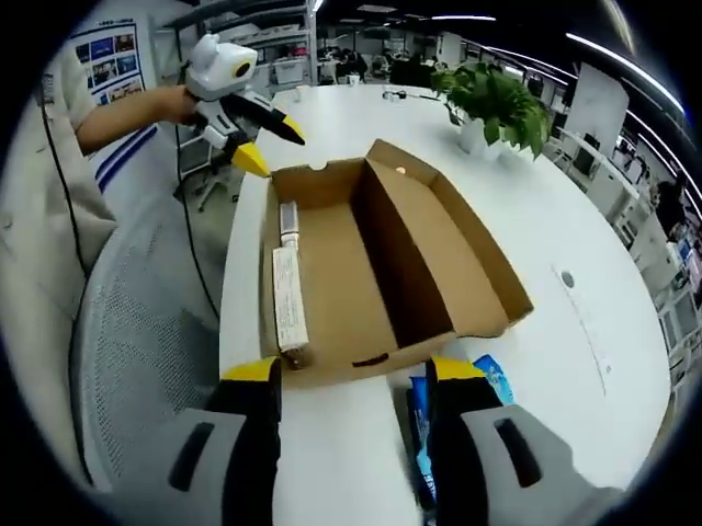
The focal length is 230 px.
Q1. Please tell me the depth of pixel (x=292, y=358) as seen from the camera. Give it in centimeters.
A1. About 21.5 centimeters.

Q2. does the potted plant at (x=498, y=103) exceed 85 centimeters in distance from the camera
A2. no

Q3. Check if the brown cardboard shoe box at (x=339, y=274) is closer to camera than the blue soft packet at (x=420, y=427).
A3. no

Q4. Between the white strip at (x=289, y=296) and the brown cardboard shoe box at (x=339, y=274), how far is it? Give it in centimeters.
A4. Best guess: 10.2 centimeters.

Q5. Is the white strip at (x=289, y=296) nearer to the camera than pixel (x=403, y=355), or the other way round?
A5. Pixel (x=403, y=355).

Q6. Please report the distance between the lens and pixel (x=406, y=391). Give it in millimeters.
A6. Close to 218 millimeters.

